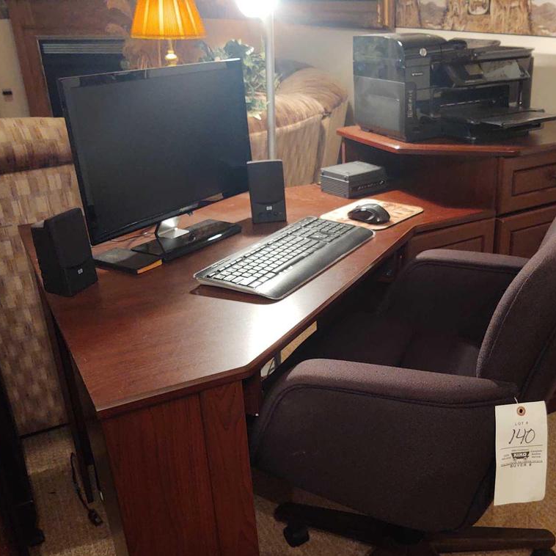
Tell me how far into the scene the black printer sits, measured from the camera. (in m)
About 2.52 m from the camera.
Along the viewing direction, how far away is the black flat screen monitor (m)?
About 2.06 m from the camera.
What's the span of the monitor stand along its longest direction (m)?
Roughly 0.26 m.
